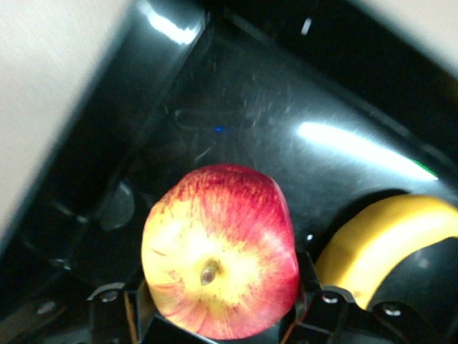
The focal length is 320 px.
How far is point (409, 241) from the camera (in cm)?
21.6
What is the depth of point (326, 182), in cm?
24.4
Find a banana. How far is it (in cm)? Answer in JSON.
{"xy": [395, 235], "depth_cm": 21.4}
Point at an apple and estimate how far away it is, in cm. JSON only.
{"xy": [221, 261], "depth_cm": 12.1}
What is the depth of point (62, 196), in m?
0.165
